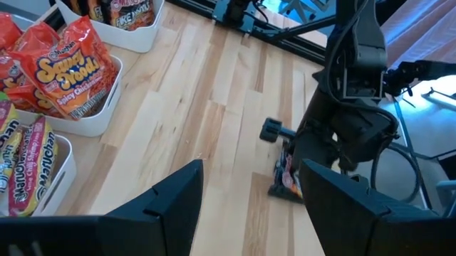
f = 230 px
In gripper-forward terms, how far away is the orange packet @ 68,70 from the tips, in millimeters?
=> 243 millimeters
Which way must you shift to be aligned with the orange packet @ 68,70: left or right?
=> left
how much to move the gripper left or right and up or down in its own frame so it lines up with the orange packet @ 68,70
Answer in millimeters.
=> 244 millimeters left, 25 millimeters up
